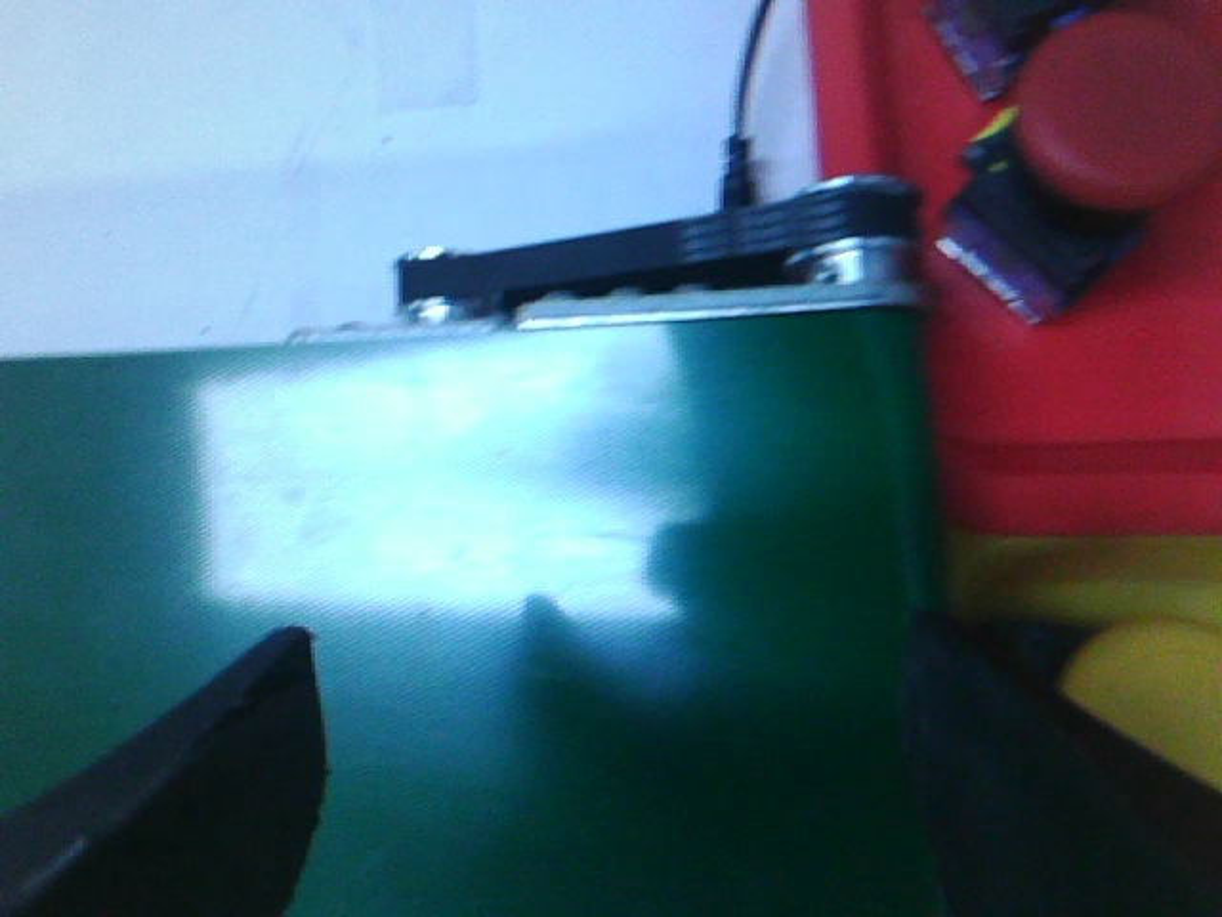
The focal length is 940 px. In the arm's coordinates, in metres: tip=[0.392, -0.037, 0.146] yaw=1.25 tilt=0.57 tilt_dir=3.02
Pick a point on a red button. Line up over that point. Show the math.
Red button: at (1117, 96)
Going straight down, the gripper lands at: (667, 671)
Offset right in the image ≈ 0.085 m
Offset up in the image ≈ 0.101 m
Image right, in the arm's axes = (cos(yaw), sin(yaw)) = (cos(1.25), sin(1.25)) = (0.315, 0.949)
Image up, in the arm's axes = (-sin(yaw), cos(yaw)) = (-0.949, 0.315)
Move = offset right * image right + offset up * image up = 0.085 * (0.315, 0.949) + 0.101 * (-0.949, 0.315) = (-0.069, 0.112) m
Target = tip + move = (0.392, -0.037) + (-0.069, 0.112) = (0.323, 0.075) m
Distance to move = sqrt((-0.069)^2 + 0.112^2) = 0.132 m
Already lined up (within 0.02 m)? 0.132 >= 0.02, so no
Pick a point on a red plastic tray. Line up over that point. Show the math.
Red plastic tray: at (1079, 421)
Going straight down, the gripper lands at: (667, 671)
Offset right in the image ≈ 0.098 m
Offset up in the image ≈ 0.057 m
Image right, in the arm's axes = (cos(yaw), sin(yaw)) = (cos(1.25), sin(1.25)) = (0.315, 0.949)
Image up, in the arm's axes = (-sin(yaw), cos(yaw)) = (-0.949, 0.315)
Move = offset right * image right + offset up * image up = 0.098 * (0.315, 0.949) + 0.057 * (-0.949, 0.315) = (-0.023, 0.111) m
Target = tip + move = (0.392, -0.037) + (-0.023, 0.111) = (0.369, 0.074) m
Distance to move = sqrt((-0.023)^2 + 0.111^2) = 0.113 m
Already lined up (within 0.02 m)? 0.113 >= 0.02, so no
